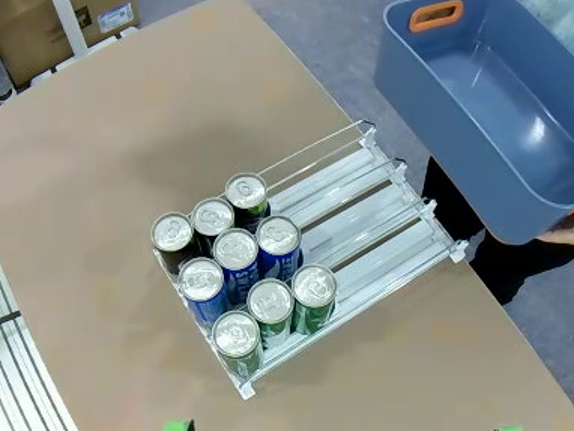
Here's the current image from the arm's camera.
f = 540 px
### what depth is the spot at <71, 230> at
around 78.4 centimetres

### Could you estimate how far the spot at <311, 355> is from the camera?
around 70.1 centimetres

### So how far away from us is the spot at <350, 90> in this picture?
around 203.7 centimetres

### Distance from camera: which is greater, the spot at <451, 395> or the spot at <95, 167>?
the spot at <95, 167>

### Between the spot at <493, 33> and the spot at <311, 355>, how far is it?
around 48.6 centimetres

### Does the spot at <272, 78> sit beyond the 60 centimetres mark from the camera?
yep

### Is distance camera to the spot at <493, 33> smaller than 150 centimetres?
yep

